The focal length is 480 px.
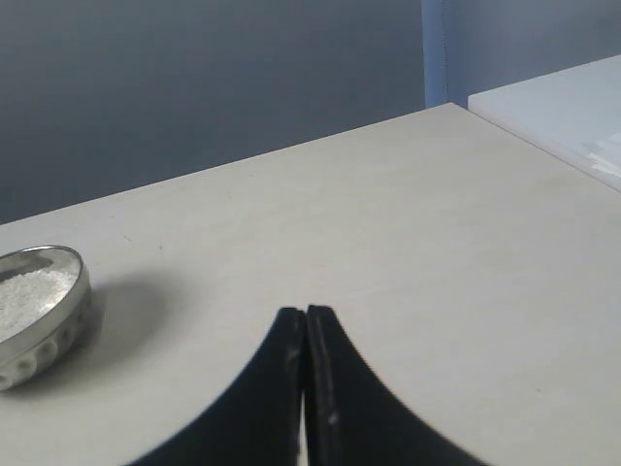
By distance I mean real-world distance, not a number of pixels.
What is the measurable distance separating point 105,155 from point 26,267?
0.49m

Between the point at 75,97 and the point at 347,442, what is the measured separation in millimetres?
890

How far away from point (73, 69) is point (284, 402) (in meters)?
0.87

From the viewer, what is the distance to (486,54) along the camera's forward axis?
975mm

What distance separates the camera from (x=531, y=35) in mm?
976

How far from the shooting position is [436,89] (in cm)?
98.6

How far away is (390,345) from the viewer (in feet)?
1.15

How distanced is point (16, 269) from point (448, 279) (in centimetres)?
38.2

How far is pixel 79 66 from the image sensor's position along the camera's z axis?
80.2 centimetres

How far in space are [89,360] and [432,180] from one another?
0.38 metres

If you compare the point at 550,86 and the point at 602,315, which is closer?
the point at 602,315

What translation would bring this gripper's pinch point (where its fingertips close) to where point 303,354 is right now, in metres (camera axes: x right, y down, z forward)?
(-0.001, -0.004, -0.026)

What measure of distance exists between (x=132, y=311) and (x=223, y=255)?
0.10 meters

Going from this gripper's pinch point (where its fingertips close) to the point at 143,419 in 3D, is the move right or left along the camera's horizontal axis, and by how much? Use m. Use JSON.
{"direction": "left", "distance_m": 0.115}

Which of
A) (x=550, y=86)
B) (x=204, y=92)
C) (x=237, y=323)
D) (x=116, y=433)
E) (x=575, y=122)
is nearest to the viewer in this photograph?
(x=116, y=433)

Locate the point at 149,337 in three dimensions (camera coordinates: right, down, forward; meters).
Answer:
(-0.134, 0.104, 0.403)

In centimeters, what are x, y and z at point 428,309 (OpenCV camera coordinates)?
(9.2, 7.4, 37.2)

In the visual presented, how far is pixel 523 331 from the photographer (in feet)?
1.11

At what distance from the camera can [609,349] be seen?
316 millimetres

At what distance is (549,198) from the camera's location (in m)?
0.46

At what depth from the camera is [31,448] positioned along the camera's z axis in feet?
1.09

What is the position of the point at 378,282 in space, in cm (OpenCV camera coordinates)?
(5.9, 5.9, 40.6)

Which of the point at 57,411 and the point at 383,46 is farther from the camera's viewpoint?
the point at 383,46

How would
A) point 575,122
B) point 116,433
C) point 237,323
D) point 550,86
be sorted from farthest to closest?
point 550,86
point 575,122
point 237,323
point 116,433

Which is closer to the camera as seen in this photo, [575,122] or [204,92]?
[575,122]

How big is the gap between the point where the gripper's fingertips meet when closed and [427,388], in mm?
225

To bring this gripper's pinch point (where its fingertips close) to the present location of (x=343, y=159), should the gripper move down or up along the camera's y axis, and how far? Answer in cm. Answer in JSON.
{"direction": "up", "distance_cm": 10.0}
